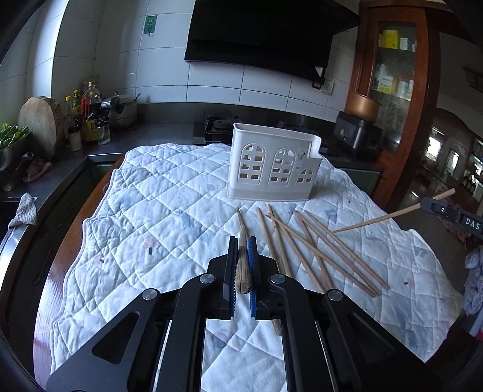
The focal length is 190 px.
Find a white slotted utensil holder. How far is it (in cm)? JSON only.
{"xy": [273, 167], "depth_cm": 35.4}
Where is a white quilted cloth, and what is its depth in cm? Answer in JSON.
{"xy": [157, 211], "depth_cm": 31.6}
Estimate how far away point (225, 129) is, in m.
0.847
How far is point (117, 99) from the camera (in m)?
0.658
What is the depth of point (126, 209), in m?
0.308
